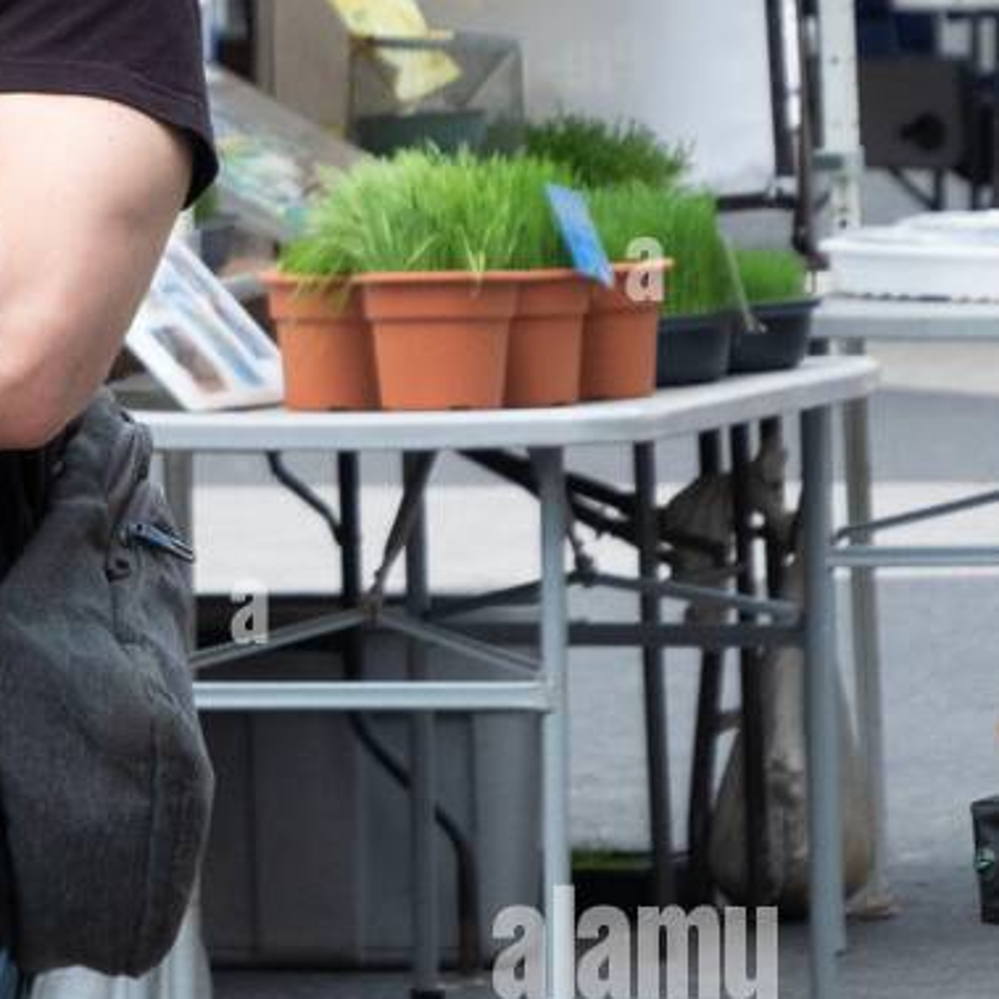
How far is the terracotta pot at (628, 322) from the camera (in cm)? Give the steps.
Endpoints: (627, 260), (618, 404)
Actual size: about 20.6 cm
Apparent size = sqrt((627 - 618)^2 + (404 - 260)^2) = 144 px
Focal length: about 5740 px
Distance from the camera = focal length * actual size / apparent size = 5740 * 20.6 / 144 = 821.1 cm
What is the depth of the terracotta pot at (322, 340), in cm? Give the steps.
Endpoints: (307, 276), (327, 413)
Actual size: about 19.8 cm
Apparent size = sqrt((327 - 307)^2 + (413 - 276)^2) = 138 px
Distance from the camera = focal length * actual size / apparent size = 5740 * 19.8 / 138 = 823.6 cm
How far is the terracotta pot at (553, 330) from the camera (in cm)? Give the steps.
Endpoints: (556, 268), (542, 409)
Actual size: about 20.0 cm
Apparent size = sqrt((556 - 542)^2 + (409 - 268)^2) = 142 px
Distance from the camera = focal length * actual size / apparent size = 5740 * 20.0 / 142 = 808.5 cm
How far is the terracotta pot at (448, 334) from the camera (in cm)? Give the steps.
Endpoints: (357, 291), (521, 291)
Actual size: about 23.0 cm
Apparent size = 521 - 357 = 164 px
Distance from the camera = focal length * actual size / apparent size = 5740 * 23.0 / 164 = 805.0 cm
